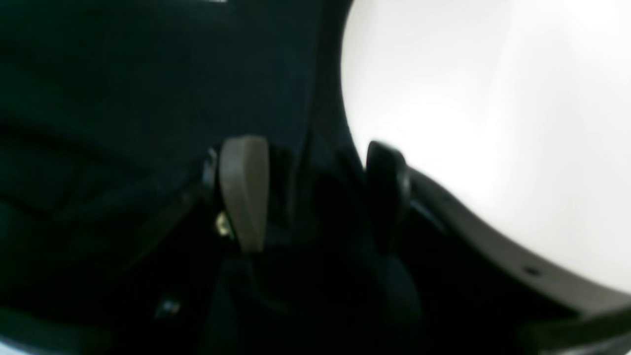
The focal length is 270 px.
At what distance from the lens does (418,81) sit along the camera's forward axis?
0.415ft

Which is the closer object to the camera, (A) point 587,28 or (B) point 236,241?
(B) point 236,241

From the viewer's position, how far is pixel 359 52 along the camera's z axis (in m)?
0.125

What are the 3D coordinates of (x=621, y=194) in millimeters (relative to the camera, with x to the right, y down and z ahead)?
(150, 8, 130)

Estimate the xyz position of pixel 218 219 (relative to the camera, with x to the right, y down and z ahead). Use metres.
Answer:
(-0.031, 0.013, 0.085)

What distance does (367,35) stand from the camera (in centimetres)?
12.7

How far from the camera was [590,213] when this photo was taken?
0.128 metres

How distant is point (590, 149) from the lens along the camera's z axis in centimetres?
13.0

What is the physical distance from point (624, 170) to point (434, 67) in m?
0.108

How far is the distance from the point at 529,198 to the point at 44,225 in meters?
0.219

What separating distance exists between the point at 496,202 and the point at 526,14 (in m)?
0.095

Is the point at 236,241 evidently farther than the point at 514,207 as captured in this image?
No

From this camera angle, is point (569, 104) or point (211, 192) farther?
point (569, 104)

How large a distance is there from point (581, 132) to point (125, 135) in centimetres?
21.5

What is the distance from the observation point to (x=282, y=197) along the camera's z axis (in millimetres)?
110

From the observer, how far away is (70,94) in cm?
11.7

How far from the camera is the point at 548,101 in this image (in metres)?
0.130

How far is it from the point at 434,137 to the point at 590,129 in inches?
3.17

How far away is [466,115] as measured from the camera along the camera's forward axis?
127mm

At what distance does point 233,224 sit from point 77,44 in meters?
0.112

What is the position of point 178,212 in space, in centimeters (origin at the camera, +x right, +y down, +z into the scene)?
(-3.7, 0.9, 7.2)
